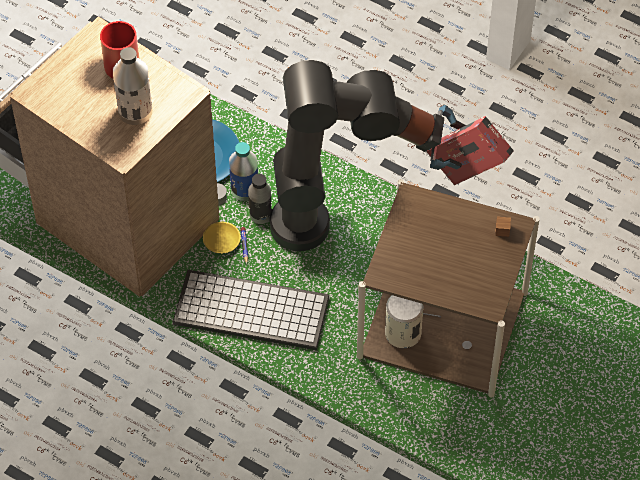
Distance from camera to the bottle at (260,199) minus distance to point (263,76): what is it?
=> -3.8 ft
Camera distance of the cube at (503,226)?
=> 13.3 ft
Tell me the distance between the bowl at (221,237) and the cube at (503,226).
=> 2.2 ft
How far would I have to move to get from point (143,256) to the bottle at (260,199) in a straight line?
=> 0.9 ft
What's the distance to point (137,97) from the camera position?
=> 12.9 ft
